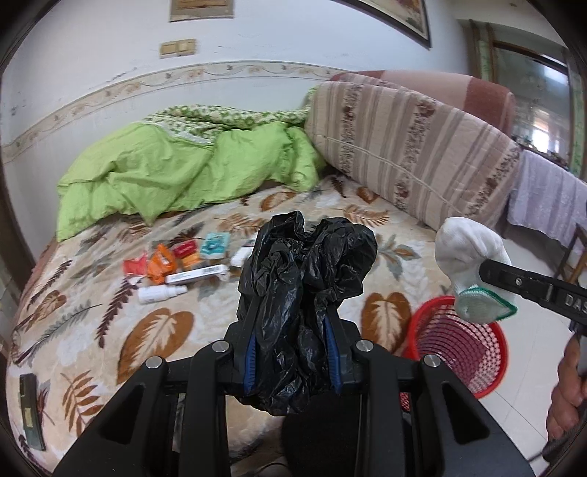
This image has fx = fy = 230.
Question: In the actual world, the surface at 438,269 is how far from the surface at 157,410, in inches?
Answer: 20.5 inches.

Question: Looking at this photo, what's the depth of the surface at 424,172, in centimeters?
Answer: 50.8 centimeters.

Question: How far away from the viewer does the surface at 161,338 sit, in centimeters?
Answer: 28.7 centimeters.

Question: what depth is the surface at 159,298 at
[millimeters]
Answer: 349 millimeters.

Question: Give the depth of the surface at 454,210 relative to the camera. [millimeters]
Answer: 444 millimeters.

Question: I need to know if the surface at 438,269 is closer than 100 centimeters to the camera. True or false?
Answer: True.

